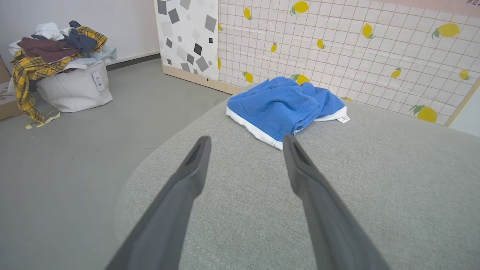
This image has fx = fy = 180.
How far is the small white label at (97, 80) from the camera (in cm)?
96.3
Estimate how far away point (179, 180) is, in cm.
7.8
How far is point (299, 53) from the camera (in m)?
0.937
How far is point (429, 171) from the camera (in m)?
0.267
